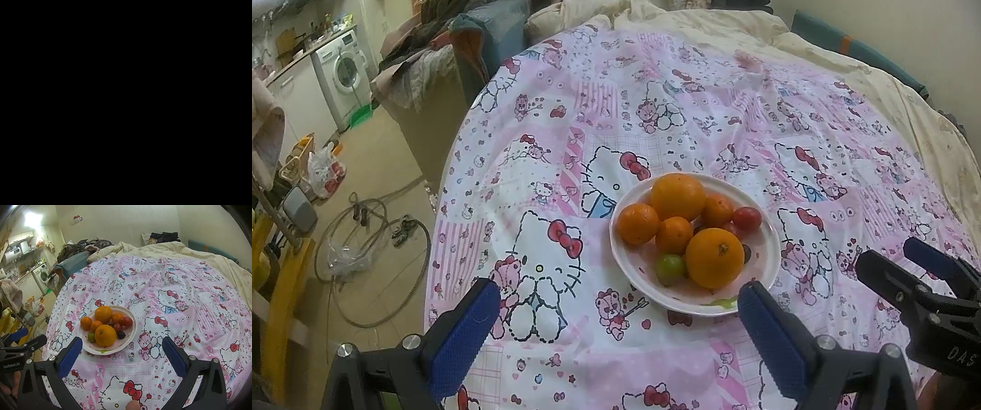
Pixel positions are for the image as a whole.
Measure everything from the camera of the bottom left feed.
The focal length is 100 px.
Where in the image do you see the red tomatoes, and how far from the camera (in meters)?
(127, 321), 0.292 meters

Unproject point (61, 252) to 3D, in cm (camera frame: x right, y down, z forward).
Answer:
(-59.2, -56.0, 68.2)

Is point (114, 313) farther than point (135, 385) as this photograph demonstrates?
Yes

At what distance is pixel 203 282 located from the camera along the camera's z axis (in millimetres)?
383

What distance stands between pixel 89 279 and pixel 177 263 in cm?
63.2

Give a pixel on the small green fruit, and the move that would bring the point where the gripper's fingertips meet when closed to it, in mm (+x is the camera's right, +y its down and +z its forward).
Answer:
[91,337], offset (-95, 46, 150)

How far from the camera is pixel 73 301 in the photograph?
0.43 m

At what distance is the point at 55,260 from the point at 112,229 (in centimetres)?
223.1

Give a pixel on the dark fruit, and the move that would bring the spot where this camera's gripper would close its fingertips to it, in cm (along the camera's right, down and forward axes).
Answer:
(122, 335), offset (-0.3, 3.8, 15.1)

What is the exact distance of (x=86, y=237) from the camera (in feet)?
3.86

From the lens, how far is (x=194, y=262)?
564 millimetres

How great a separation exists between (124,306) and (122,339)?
0.464ft

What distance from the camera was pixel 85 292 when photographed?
1.553ft

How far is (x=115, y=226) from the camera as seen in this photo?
1101 millimetres

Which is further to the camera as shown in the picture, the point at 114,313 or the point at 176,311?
the point at 114,313

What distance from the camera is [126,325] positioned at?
29.3cm

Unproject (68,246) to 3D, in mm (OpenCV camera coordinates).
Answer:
(-525, -617, 687)

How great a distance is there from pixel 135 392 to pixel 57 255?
137.78 inches

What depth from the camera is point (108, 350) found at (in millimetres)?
246

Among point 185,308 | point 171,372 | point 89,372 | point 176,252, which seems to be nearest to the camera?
point 171,372
